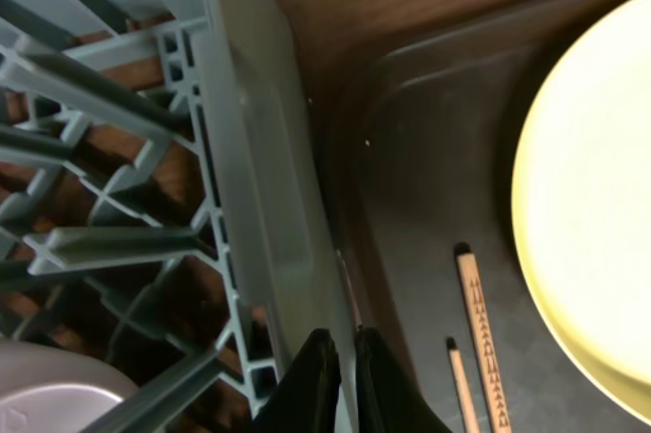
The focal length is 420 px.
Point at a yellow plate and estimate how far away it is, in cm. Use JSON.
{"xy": [627, 180], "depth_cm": 17.2}
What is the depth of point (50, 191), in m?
0.20
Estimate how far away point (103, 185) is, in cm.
18.6
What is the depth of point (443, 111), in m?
0.19
